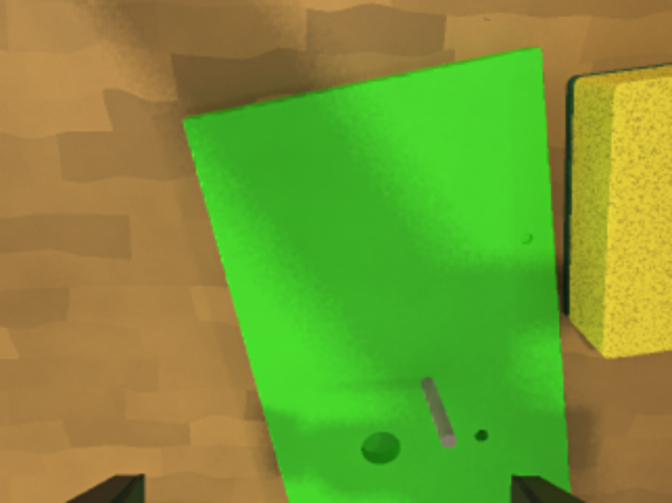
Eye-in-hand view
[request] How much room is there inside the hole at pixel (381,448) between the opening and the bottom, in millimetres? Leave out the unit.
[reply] 8
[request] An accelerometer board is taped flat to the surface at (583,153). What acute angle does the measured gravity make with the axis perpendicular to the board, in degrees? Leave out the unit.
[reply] 90
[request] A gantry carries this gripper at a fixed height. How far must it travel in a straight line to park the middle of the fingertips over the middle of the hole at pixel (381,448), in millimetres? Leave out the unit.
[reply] 72
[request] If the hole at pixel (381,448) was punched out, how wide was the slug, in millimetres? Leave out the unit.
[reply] 18
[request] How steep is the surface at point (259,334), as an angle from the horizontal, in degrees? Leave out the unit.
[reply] 0
